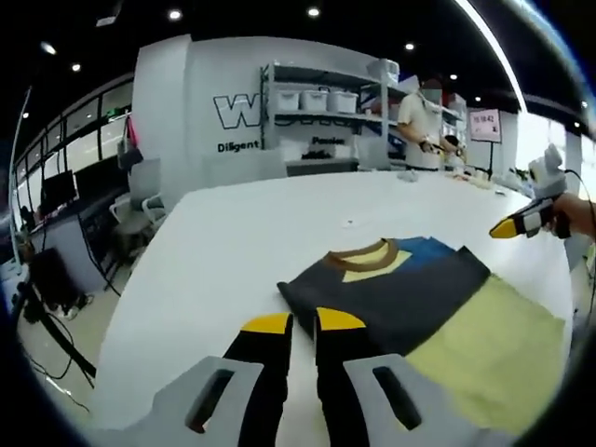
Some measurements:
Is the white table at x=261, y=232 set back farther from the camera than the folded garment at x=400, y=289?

Yep.

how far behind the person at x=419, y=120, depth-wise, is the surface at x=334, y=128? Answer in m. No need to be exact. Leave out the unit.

1.4

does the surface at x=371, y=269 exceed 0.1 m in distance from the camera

Yep.

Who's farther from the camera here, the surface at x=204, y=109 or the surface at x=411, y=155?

surface at x=204, y=109

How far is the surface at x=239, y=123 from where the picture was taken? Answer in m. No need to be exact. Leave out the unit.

2.2

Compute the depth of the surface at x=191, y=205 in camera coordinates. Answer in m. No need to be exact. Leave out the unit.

0.6

